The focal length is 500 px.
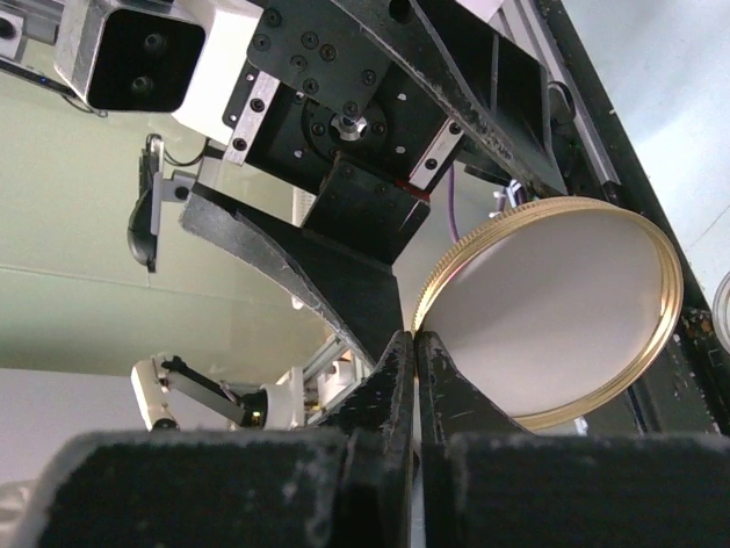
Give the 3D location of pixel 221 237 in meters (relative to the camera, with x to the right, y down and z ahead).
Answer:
(-0.062, -0.016, 0.227)

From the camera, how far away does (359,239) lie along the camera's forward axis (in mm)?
242

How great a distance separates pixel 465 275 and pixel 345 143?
120 mm

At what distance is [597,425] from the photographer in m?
0.45

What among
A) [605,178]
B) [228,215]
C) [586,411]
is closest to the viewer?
[586,411]

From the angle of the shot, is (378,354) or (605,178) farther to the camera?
(605,178)

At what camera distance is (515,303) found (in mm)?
144

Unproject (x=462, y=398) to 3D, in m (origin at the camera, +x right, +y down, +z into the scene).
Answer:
(0.018, 0.022, 0.088)

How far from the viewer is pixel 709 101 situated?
403 millimetres

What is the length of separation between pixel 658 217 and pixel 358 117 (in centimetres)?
35.9

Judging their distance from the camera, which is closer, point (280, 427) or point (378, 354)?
point (378, 354)

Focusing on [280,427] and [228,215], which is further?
[280,427]

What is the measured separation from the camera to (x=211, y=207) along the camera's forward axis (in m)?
0.22

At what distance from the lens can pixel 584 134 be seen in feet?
1.71

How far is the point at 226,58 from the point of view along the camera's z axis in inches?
8.56

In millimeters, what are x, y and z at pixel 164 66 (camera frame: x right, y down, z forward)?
(-78, -82, 205)

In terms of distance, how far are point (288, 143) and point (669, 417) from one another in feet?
1.21

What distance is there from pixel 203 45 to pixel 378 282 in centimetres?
12.2

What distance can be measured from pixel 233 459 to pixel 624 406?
0.47 metres

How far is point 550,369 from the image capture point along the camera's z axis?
161 millimetres

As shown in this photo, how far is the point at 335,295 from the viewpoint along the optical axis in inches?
8.20

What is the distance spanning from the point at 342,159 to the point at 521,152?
0.314 ft

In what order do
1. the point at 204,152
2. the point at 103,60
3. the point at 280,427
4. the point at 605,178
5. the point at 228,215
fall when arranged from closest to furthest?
the point at 103,60, the point at 228,215, the point at 605,178, the point at 204,152, the point at 280,427
